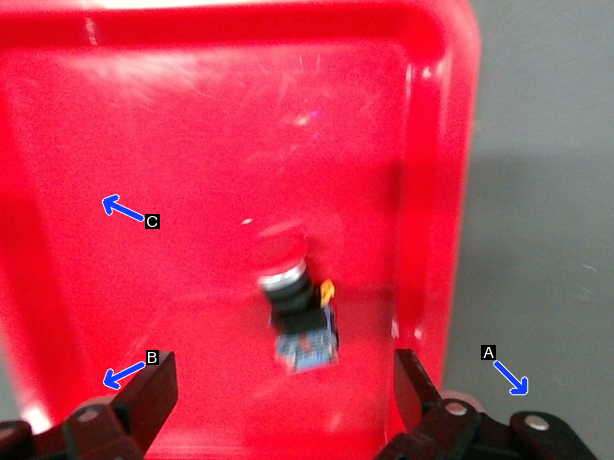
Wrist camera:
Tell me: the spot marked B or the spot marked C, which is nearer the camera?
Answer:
the spot marked C
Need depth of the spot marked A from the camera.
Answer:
around 10.1 inches
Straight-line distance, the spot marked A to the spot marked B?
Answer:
around 11.6 inches
